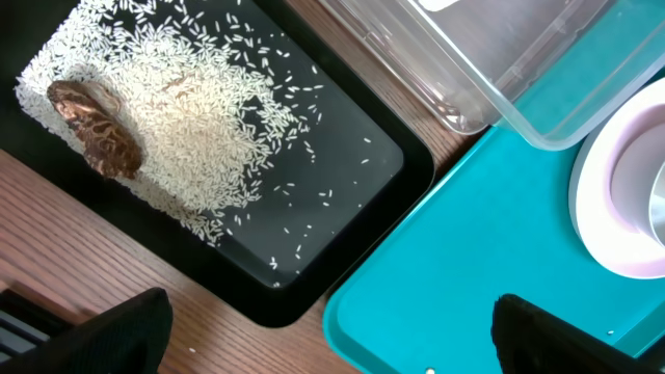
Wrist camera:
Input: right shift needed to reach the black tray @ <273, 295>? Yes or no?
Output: No.
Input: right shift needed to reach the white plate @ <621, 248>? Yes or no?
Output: Yes.
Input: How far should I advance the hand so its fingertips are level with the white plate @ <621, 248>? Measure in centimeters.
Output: 19.1 centimeters.
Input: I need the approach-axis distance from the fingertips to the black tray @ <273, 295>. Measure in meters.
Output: 0.152 meters.
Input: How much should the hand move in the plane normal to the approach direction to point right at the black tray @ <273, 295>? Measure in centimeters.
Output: Left 5.2 centimeters; down 14.2 centimeters.
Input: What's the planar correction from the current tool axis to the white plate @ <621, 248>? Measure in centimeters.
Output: Right 27.6 centimeters; down 12.1 centimeters.
